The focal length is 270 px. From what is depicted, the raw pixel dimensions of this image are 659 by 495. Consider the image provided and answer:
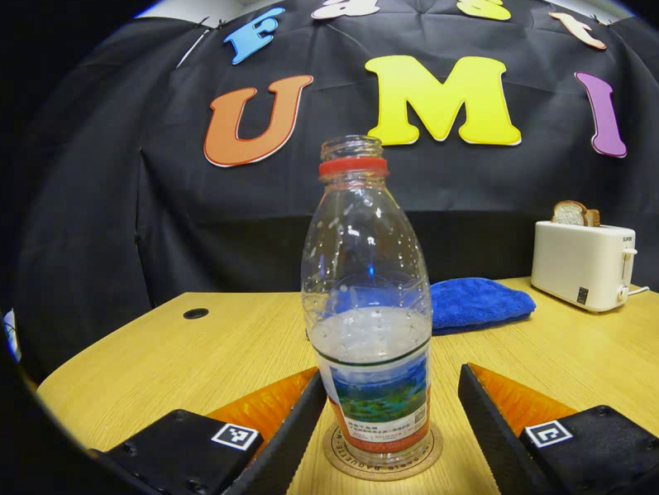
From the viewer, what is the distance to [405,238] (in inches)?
4.08

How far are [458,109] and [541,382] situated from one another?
567 mm

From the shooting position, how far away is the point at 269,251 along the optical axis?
0.567 metres

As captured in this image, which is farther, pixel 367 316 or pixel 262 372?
pixel 262 372

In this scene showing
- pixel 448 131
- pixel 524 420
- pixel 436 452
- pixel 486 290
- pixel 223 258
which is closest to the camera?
pixel 524 420

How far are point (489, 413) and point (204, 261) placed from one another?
666 millimetres

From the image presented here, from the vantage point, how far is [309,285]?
11.0 cm

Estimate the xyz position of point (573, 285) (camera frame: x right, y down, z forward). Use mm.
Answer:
(379, 64, 281)

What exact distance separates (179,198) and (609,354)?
886 mm

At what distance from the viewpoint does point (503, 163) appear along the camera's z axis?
0.430 metres

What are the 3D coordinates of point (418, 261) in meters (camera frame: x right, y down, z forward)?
(0.037, 0.007, 0.106)

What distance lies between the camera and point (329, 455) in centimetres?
13.0

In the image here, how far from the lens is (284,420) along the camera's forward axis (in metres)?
0.089

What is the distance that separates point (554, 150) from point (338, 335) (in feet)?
2.065

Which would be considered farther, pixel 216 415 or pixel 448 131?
pixel 448 131

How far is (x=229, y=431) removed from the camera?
0.071 metres

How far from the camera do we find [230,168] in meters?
0.572

